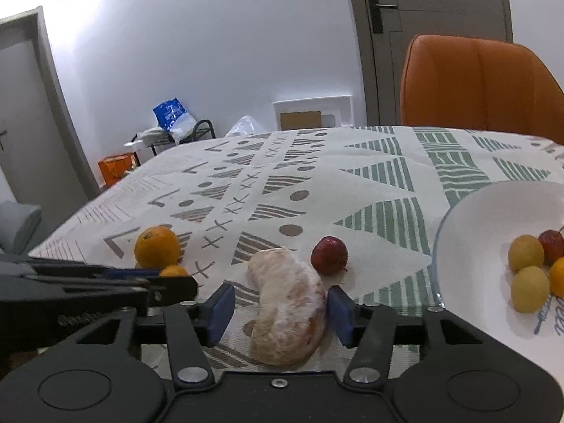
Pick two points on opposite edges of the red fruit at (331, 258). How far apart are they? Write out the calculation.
Actual size ~ 2.3 cm
Edges: (317, 244), (342, 269)
Size in the image = sqrt((342 - 317)**2 + (269 - 244)**2) = 35 px
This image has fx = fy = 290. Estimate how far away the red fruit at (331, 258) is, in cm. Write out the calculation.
Distance from the camera = focal length * actual size / size in the image = 290 * 2.3 / 35 = 19.1 cm
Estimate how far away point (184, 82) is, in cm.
171.5
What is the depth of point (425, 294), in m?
0.156
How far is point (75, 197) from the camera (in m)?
2.277
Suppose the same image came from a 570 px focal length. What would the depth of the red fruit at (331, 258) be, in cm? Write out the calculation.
Distance from the camera = focal length * actual size / size in the image = 570 * 2.3 / 35 = 37.5 cm
